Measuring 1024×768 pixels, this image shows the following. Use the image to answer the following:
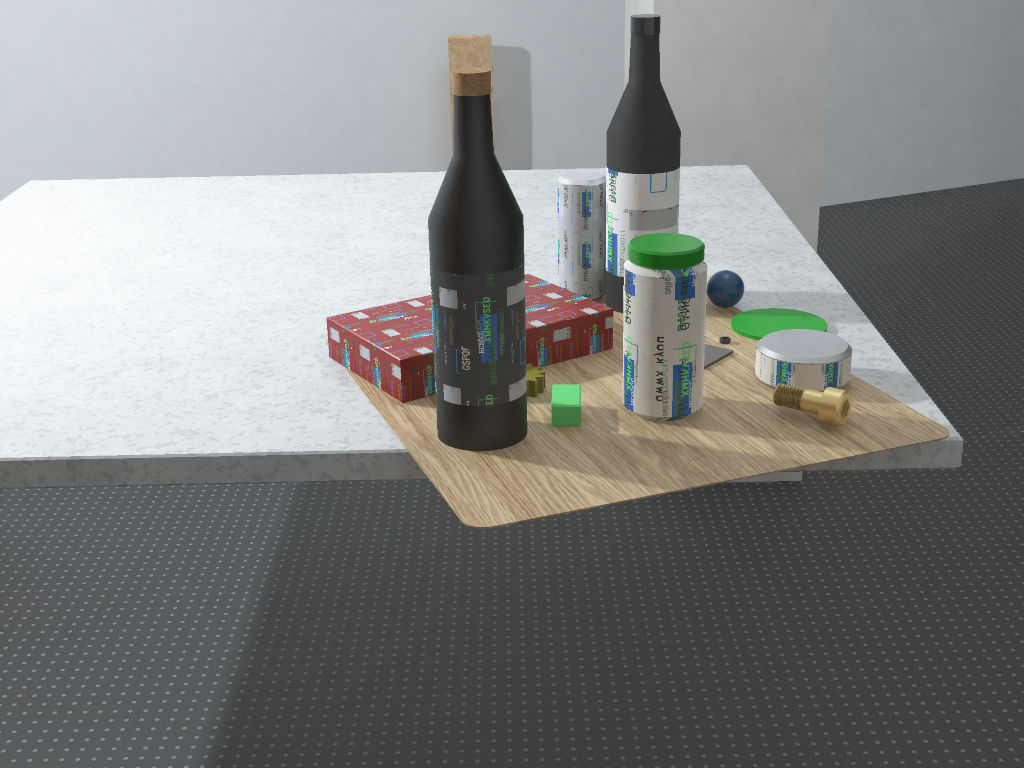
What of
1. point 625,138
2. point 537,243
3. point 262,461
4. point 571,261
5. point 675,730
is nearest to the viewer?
point 262,461

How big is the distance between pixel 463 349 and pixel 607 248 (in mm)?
391

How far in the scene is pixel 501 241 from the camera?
3.399 feet

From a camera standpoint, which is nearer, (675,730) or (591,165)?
(675,730)

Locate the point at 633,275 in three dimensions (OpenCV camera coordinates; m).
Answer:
(0.100, -0.090, 1.107)

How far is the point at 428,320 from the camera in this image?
1276 millimetres

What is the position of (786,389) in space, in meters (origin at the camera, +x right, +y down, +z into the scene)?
(0.235, 0.005, 1.145)

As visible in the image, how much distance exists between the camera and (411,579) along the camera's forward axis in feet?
7.523

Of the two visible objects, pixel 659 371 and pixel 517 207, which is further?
pixel 659 371

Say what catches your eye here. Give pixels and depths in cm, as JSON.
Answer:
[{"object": "bolt", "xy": [816, 402], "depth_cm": 112.6}, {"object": "coaster", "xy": [774, 321], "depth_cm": 136.8}]

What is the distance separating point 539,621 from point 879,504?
2.480 feet

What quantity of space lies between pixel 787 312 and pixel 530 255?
14.34 inches

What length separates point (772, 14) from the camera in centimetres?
228.5

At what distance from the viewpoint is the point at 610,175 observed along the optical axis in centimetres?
137.6

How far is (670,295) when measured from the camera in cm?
109.8

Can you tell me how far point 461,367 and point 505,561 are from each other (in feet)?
4.314

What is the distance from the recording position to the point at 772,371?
3.930 feet

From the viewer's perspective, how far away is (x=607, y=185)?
54.65 inches
